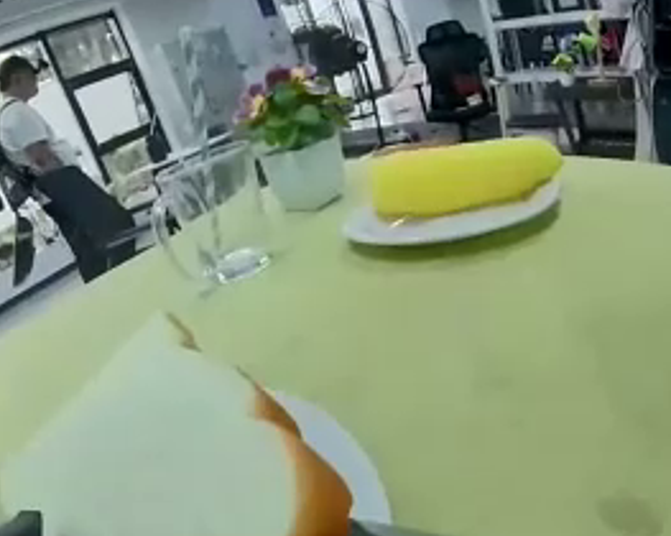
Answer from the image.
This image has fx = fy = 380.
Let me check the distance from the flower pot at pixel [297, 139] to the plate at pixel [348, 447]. About 0.313 metres.
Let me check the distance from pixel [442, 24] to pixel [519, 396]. About 3.703 metres.
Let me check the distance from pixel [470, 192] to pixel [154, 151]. About 2.790 metres.
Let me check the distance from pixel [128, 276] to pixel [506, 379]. About 0.377 metres.
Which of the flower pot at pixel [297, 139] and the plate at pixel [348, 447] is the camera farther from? The flower pot lies farther out.
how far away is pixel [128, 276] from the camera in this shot Close to 0.389 metres.
